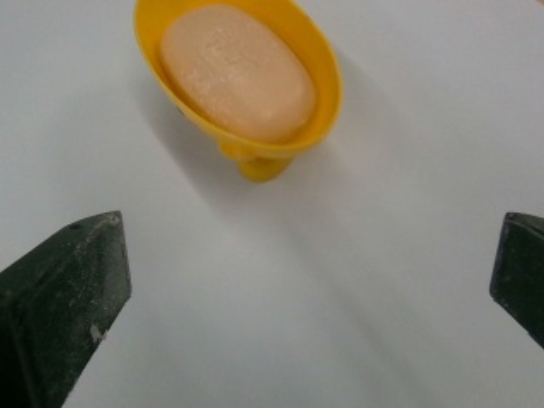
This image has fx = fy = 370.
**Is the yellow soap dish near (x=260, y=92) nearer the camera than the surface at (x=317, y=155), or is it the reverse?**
The yellow soap dish near (x=260, y=92)

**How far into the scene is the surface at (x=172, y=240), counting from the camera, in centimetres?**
19.5 centimetres

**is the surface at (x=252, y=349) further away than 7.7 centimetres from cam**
Yes

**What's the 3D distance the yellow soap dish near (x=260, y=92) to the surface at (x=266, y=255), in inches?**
3.1 inches

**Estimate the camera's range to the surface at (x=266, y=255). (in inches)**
7.4 inches

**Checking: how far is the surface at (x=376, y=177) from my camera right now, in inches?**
7.8 inches

